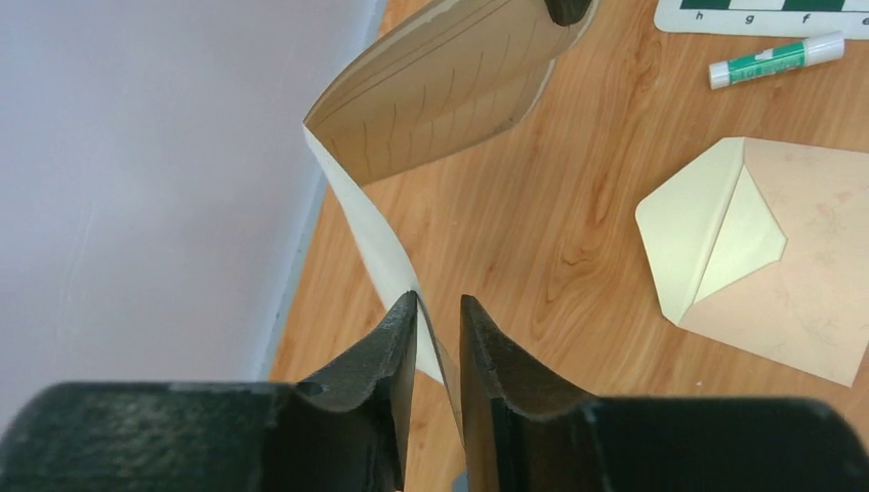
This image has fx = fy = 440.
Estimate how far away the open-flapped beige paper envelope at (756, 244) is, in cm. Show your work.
Actual span ≈ 16.3 cm
Edges: (743, 349), (770, 140)
Span in pixels = √((770 − 743)² + (349 − 140)²) = 211 px
Depth = focal length × actual span ÷ span in pixels = 440 × 16.3 ÷ 211 = 34.0 cm
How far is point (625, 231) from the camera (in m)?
0.393
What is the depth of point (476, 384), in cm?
8.4
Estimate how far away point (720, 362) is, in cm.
34.6
